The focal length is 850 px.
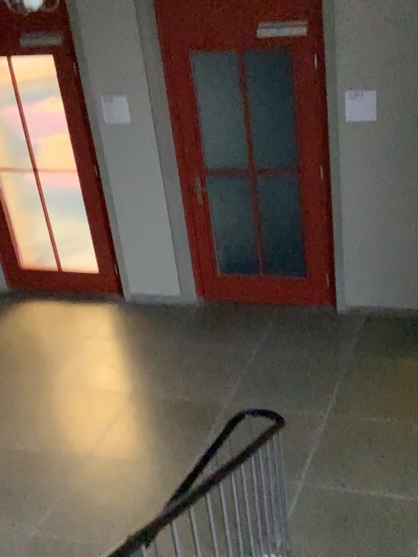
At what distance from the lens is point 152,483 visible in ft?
15.9

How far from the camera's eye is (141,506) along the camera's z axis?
4.67m

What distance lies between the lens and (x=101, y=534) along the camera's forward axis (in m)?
4.56

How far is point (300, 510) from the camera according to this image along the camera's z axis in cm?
461

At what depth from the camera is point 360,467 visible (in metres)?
4.87
